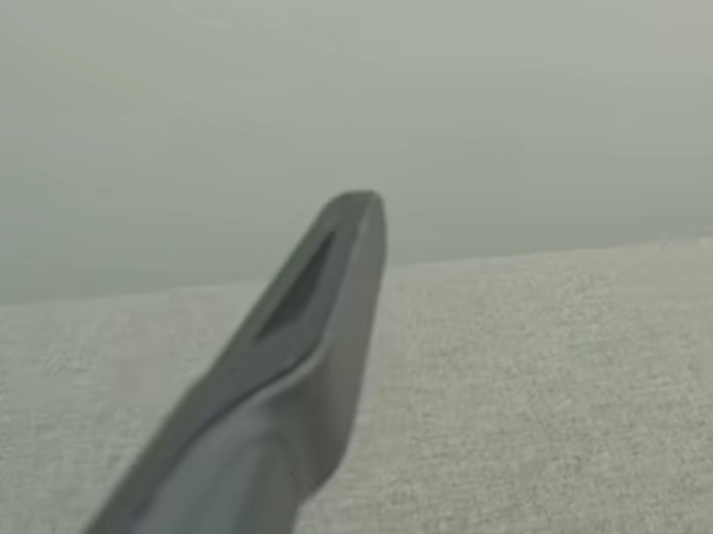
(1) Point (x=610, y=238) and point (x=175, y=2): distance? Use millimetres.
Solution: 353
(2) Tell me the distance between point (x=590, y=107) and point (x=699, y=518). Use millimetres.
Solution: 393
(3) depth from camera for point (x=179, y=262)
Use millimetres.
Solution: 679
